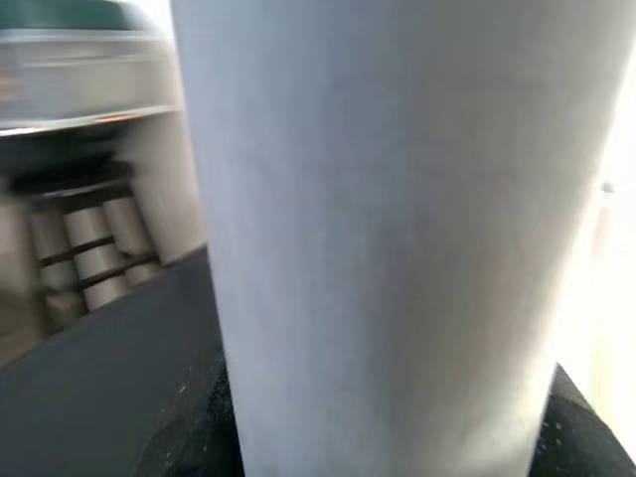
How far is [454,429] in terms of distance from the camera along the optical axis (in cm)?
5.9

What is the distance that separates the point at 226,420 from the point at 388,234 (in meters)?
0.04

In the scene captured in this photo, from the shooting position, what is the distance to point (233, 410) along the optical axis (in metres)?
0.07

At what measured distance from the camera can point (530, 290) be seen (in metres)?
0.05

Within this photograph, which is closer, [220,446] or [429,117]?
[429,117]

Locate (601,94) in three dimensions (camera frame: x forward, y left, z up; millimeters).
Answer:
(43, -31, 15)

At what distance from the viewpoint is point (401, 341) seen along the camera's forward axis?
2.07 inches

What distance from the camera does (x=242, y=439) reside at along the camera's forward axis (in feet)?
0.22

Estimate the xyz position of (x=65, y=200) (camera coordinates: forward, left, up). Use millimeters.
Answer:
(905, 578, 79)

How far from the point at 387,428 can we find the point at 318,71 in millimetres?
50

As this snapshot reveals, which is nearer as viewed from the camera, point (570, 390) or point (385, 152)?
point (385, 152)

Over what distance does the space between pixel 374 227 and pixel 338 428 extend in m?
0.03

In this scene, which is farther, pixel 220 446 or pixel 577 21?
pixel 220 446

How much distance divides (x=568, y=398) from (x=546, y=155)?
0.149 ft

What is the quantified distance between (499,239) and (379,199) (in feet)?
0.05

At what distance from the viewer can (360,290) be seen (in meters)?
0.05

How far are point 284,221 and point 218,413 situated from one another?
0.04 metres

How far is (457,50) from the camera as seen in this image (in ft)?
0.13

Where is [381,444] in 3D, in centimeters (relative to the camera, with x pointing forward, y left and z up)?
(6.0, -0.9, -3.2)

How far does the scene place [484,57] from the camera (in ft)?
0.13

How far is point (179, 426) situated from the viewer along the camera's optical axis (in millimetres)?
62
